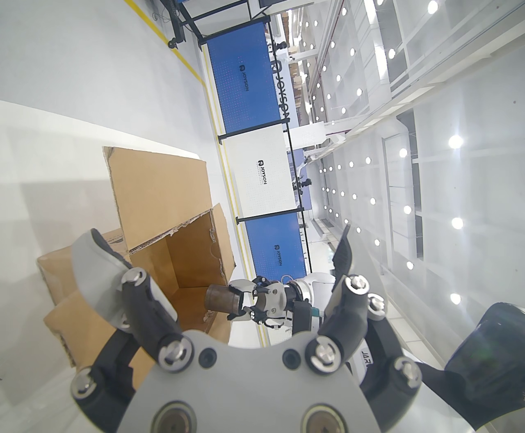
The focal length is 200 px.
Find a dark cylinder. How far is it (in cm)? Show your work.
Pixel: (221, 298)
Endpoints: (205, 295), (241, 302)
Size in pixels = √((241 − 205)² + (302 − 295)²) = 37 px
True size ≈ 7.2 cm
Depth = focal length × true size / size in pixels = 200 × 7.2 / 37 = 38.9 cm
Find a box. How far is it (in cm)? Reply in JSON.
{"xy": [165, 215], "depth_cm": 29.9}
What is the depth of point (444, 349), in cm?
391.8
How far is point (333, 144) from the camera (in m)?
6.180
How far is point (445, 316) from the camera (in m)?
4.035
